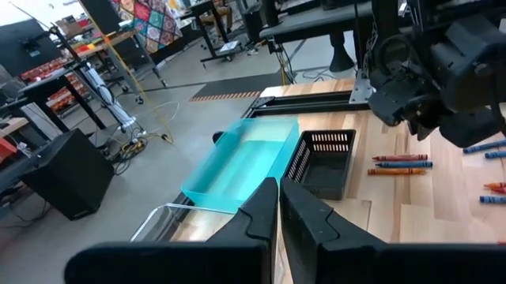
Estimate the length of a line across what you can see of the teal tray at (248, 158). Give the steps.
Real size ≈ 27.1 cm
Opposite edges: (209, 208), (283, 118)
Size in pixels = √((283 − 209)² + (208 − 118)²) = 117 px
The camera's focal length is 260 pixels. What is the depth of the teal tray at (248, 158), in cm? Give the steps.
Distance = focal length × real size / size in pixels = 260 × 27.1 / 117 = 60.2 cm
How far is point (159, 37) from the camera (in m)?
5.681
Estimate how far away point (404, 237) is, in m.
0.368
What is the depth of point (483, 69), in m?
0.231
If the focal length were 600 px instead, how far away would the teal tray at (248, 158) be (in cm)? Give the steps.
Distance = focal length × real size / size in pixels = 600 × 27.1 / 117 = 139.0 cm
